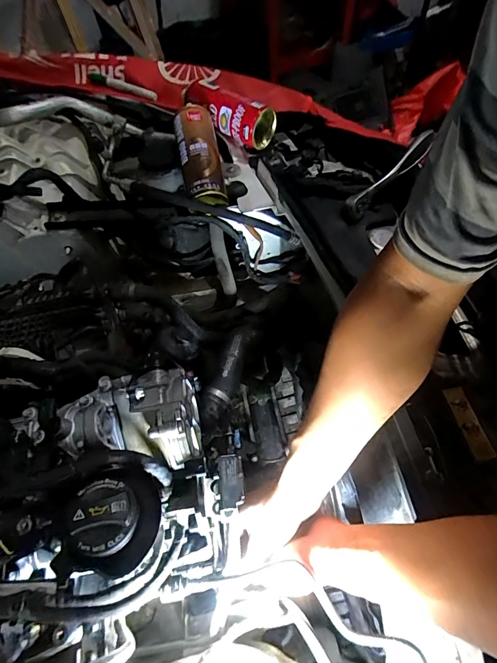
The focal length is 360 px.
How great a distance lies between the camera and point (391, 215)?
1.917ft

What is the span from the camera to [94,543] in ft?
0.916

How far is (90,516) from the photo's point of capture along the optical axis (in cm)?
28.1

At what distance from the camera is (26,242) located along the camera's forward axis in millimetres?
574

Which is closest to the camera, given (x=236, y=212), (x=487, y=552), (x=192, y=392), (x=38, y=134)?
(x=487, y=552)

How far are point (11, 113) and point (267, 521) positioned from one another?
723 millimetres

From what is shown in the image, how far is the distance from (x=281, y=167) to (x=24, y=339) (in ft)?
1.557

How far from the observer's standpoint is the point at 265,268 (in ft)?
2.431

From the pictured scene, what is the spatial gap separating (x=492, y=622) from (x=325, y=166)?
639mm

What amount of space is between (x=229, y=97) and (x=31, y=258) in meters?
0.422

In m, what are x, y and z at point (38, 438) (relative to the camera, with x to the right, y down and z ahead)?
(-0.199, 0.101, 0.346)

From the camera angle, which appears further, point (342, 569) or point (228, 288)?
point (228, 288)

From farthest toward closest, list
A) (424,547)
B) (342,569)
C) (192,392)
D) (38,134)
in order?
(38,134)
(192,392)
(342,569)
(424,547)

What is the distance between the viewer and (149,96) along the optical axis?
72.7cm

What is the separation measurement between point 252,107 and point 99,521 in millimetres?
619

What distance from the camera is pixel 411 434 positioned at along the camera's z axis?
15.35 inches

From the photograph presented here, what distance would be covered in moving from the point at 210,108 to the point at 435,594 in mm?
702

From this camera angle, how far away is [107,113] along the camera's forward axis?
682 mm

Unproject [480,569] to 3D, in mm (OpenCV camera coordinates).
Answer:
(153, 156, 239)

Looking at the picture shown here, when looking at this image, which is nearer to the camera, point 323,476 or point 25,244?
point 323,476

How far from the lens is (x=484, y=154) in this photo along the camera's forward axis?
0.241 meters

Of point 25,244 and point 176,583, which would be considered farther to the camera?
point 25,244

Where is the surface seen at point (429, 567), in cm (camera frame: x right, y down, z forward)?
(13.2, 17.2, 26.5)
